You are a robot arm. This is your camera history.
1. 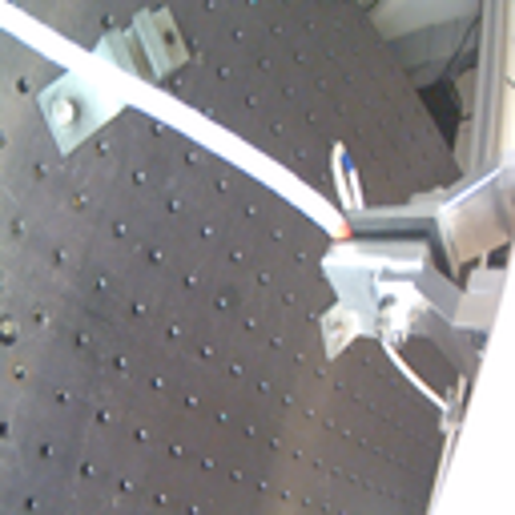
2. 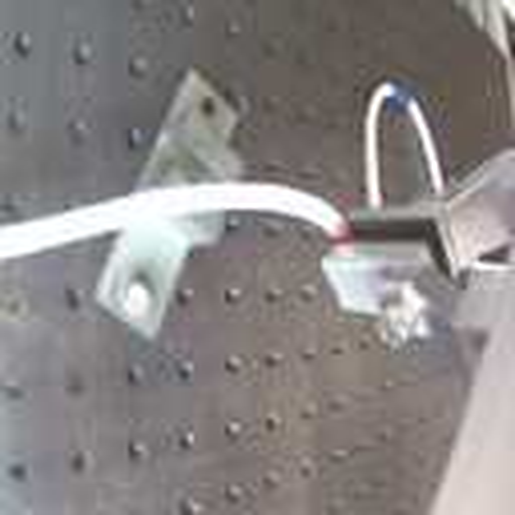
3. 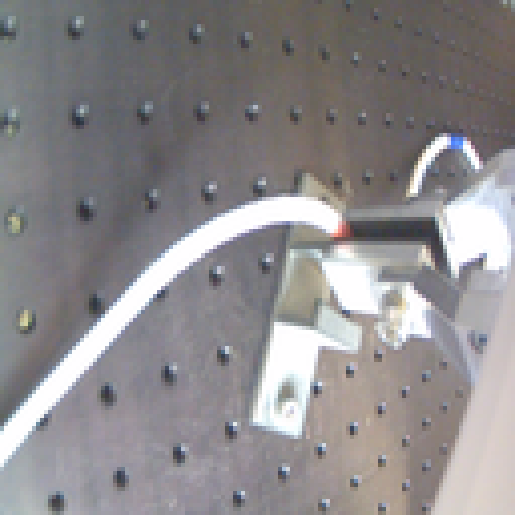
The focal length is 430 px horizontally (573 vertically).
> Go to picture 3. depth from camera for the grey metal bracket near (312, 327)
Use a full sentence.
Seen from the camera, the grey metal bracket near (312, 327) lies at a depth of 0.164 meters.
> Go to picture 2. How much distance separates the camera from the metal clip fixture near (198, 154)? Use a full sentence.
In camera coordinates, the metal clip fixture near (198, 154) has a depth of 0.161 meters.
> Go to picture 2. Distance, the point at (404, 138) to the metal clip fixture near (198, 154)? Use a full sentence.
A string stretched from the point at (404, 138) to the metal clip fixture near (198, 154) would measure 0.188 meters.
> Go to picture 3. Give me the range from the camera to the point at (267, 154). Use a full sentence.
The camera sees the point at (267, 154) at a depth of 0.185 meters.
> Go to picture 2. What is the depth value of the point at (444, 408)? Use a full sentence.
The point at (444, 408) is at a depth of 0.326 meters.
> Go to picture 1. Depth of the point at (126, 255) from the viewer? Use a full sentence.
From where the picture was taken, the point at (126, 255) is about 0.231 meters away.
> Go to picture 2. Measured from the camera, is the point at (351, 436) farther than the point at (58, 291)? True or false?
True
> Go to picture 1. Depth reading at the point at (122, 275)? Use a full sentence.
The depth at the point at (122, 275) is 0.230 meters.
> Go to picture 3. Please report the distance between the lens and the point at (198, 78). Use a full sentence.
The depth of the point at (198, 78) is 0.165 meters.
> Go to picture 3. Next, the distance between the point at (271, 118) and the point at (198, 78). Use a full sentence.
The segment joining the point at (271, 118) and the point at (198, 78) has a length of 0.037 meters.
